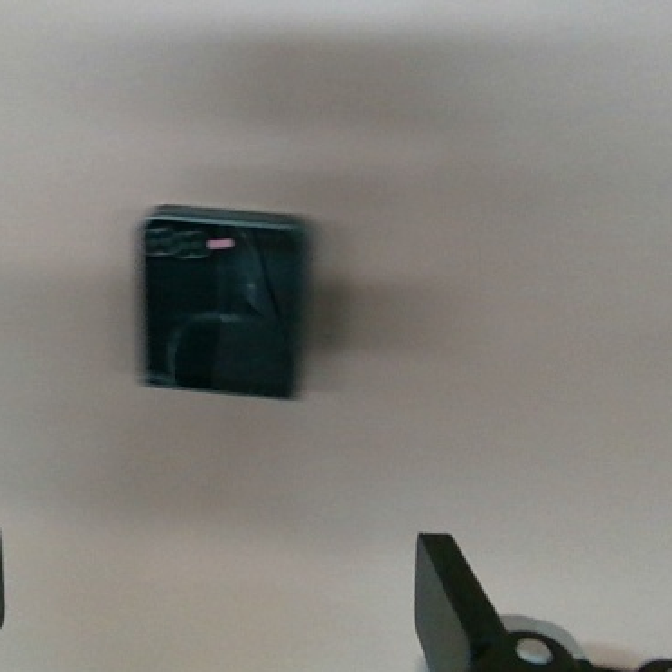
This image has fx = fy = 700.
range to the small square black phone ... 0.297 m
